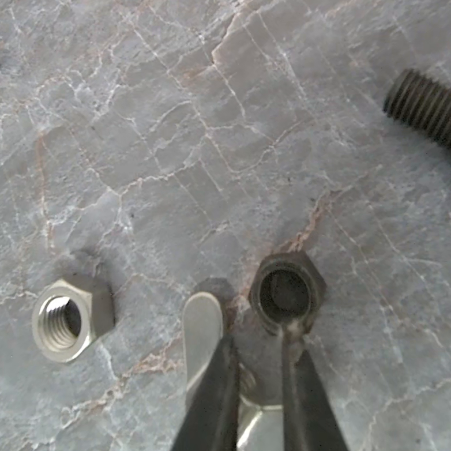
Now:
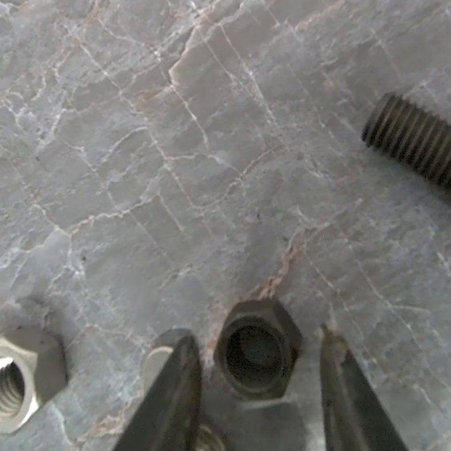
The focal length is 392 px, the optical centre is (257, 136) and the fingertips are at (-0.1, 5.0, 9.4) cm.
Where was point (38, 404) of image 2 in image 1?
[91, 339]
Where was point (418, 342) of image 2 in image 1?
[430, 291]
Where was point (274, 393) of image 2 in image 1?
[302, 330]
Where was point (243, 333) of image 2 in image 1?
[274, 278]
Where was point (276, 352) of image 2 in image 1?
[304, 295]
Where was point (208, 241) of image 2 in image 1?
[243, 201]
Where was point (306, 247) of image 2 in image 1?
[331, 206]
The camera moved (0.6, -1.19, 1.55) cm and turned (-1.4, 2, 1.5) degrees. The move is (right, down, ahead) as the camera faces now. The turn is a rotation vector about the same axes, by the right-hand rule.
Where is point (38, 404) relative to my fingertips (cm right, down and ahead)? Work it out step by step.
In image 1: (91, 339)
Lens distortion: small
Corrected for the turn = (91, 339) rotated by (1.4, -2, -1.5) degrees = (82, 334)
Disparity in y = 334 - 404 = -70 px
Pixels from centre = 334 - 136 = 198 px
Depth = (focal length * move down - pixels from centre * move ahead) / disparity = (392 * (-1.19) - 198 * 1.55) / (-70) = (-466.48 - 306.9) / (-70) = -773.38 / (-70) = 11.0 cm
Right of the camera: about -6.2 cm
Down from the camera: about 7.1 cm
Offset = (right, down, depth) - fingertips = (-6.2, 7.1, 11.0) - (-0.1, 5.0, 9.4) = (-6.1, 2.1, 1.6) cm
Would closing now pinch that exact spot? no
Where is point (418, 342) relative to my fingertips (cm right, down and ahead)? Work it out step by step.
In image 1: (430, 291)
Lens distortion: small
Corrected for the turn = (430, 291) rotated by (1.4, -2, -1.5) degrees = (416, 274)
Disparity in y = 274 - 342 = -68 px
Pixels from centre = 274 - 136 = 138 px
Depth = (focal length * move down - pixels from centre * move ahead) / disparity = (392 * (-1.19) - 138 * 1.55) / (-68) = (-466.48 - 213.9) / (-68) = -680.38 / (-68) = 10.0 cm
Right of the camera: about 4.1 cm
Down from the camera: about 4.9 cm
Offset = (right, down, depth) - fingertips = (4.1, 4.9, 10.0) - (-0.1, 5.0, 9.4) = (4.2, -0.1, 0.6) cm
Would closing now pinch that exact spot? maybe
